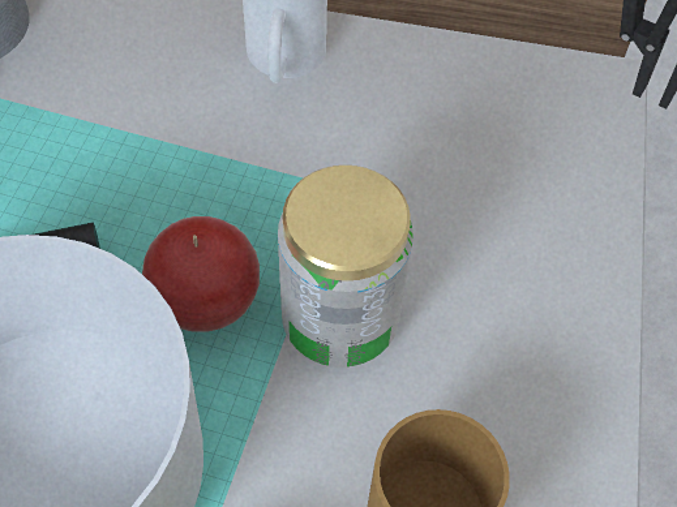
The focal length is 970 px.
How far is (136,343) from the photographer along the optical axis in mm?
650

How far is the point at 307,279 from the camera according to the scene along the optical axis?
0.56 metres

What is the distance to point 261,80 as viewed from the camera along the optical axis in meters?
0.79

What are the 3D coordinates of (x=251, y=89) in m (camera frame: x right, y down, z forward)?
(-0.071, -0.133, 0.784)

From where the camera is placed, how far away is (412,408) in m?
0.64

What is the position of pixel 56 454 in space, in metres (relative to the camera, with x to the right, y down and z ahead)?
(-0.178, 0.127, 0.616)

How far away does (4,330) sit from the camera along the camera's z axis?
2.113 feet

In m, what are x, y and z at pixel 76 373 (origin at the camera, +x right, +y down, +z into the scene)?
(-0.174, 0.079, 0.645)

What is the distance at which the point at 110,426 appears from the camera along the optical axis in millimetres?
627

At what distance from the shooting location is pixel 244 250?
63.3 centimetres

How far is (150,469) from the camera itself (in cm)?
61.2

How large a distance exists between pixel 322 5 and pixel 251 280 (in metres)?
0.24

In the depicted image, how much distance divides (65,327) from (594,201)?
39.7 cm

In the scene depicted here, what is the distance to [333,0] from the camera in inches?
38.91
